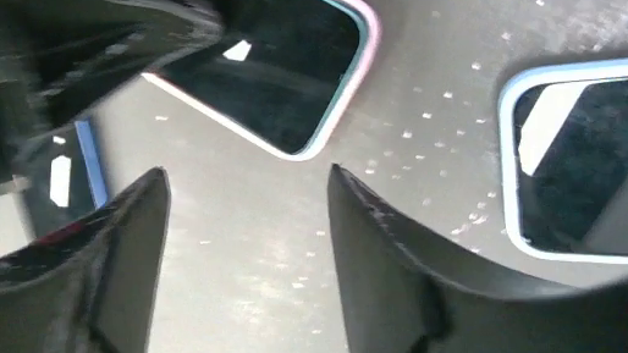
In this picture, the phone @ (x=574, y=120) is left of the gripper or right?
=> Right, no doubt.
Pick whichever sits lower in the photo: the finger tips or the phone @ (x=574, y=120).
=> In the photo, the finger tips appear lower than the phone @ (x=574, y=120).
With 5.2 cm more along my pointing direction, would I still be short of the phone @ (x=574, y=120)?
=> no
